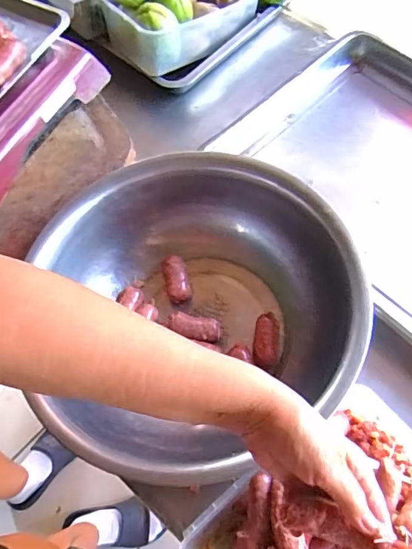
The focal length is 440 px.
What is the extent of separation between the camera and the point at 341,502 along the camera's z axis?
0.981 ft

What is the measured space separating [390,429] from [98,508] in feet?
2.765

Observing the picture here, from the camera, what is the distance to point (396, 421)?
447 mm

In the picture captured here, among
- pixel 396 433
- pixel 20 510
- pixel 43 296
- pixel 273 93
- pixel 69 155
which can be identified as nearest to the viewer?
pixel 43 296

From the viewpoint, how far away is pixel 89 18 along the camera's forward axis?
73.4cm

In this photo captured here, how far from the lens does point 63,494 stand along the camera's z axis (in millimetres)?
1092

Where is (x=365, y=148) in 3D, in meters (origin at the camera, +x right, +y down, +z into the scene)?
(0.246, -0.193, 0.675)

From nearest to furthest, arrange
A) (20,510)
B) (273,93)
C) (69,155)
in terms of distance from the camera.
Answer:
(69,155), (273,93), (20,510)

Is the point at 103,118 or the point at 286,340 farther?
the point at 103,118

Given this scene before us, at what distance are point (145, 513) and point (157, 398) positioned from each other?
0.871 metres

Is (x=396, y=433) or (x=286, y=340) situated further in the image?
(x=286, y=340)

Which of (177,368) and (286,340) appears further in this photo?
(286,340)

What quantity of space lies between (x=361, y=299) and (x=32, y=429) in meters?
1.098

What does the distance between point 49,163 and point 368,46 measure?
1.781 ft

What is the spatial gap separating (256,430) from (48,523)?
3.207 feet

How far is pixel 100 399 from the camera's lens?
0.315m

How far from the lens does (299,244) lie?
1.820ft

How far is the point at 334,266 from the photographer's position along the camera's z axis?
0.513m

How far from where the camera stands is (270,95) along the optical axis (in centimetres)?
69.5

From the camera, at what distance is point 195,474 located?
39.7 cm

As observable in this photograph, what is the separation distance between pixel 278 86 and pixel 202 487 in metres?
0.586

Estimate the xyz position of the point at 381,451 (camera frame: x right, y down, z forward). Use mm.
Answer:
(180, 182, 436)

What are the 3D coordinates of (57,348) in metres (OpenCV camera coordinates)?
(-0.097, 0.049, 0.296)
